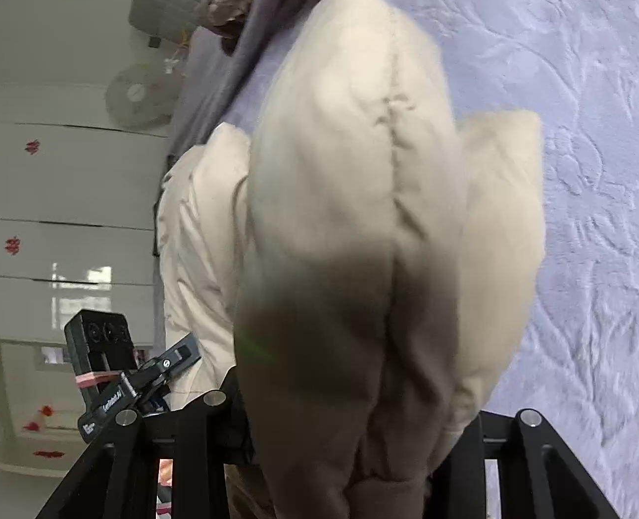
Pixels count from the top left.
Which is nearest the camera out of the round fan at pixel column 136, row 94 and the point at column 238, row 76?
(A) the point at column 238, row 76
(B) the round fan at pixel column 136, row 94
A
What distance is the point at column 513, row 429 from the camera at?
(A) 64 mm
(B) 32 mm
A
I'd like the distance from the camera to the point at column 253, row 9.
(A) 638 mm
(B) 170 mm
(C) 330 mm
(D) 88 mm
C
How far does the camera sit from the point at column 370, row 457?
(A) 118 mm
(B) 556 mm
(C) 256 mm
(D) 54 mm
D
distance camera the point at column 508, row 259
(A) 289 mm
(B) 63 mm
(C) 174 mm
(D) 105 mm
B
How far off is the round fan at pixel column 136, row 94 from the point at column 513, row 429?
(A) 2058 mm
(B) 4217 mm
A
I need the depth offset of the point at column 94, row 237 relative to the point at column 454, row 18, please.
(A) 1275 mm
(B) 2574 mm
A
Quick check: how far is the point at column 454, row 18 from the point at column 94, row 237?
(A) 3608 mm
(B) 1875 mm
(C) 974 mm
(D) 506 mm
B
